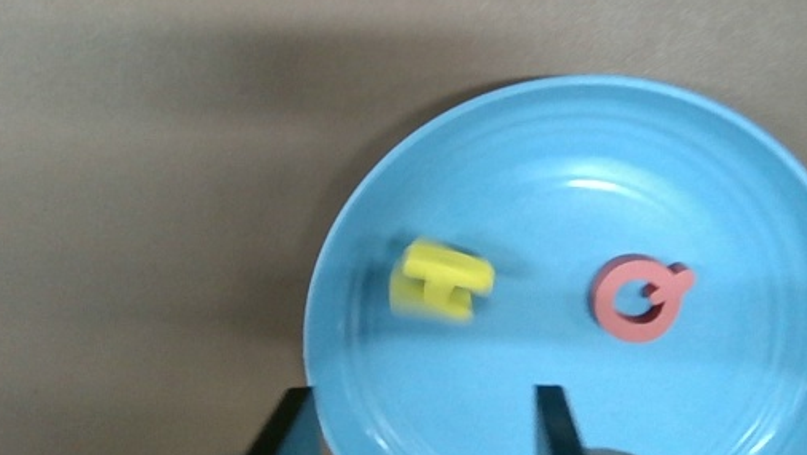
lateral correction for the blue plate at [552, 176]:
Right 4.3 cm
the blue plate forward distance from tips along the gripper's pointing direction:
6.8 cm
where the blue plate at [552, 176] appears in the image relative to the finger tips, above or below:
Above
